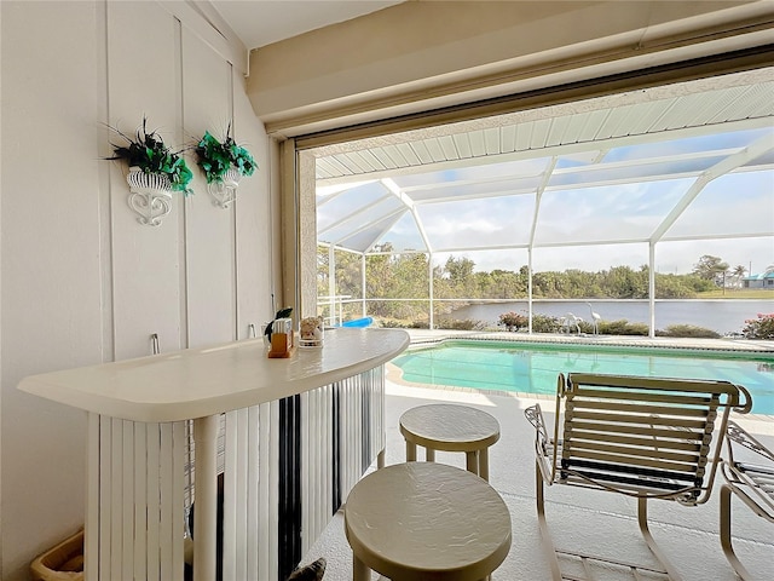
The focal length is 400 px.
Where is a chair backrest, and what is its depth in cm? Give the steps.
Location: (643, 433)
Edge pixels: (559, 436), (723, 433)
Size in the image = sqrt((723 - 559)^2 + (436 - 433)^2) = 164 px
Physical size: about 57.3 cm
Depth = focal length * physical size / size in the image = 400 * 57.3 / 164 = 139.8 cm
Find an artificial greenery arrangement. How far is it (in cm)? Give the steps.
Location: (154, 157)
Edge pixels: (109, 126), (190, 180)
Size in the image = sqrt((190 - 109)^2 + (180 - 126)^2) = 97 px
Physical size: about 34.9 cm
Depth = focal length * physical size / size in the image = 400 * 34.9 / 97 = 143.9 cm
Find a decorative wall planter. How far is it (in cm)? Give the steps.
Location: (151, 173)
Edge pixels: (143, 118), (160, 223)
Size in the image = sqrt((160 - 143)^2 + (223 - 118)^2) = 106 px
Physical size: about 38.4 cm
Depth = focal length * physical size / size in the image = 400 * 38.4 / 106 = 144.9 cm
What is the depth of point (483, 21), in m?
1.529
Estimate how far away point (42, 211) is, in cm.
119.0
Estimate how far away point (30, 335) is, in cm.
116.6
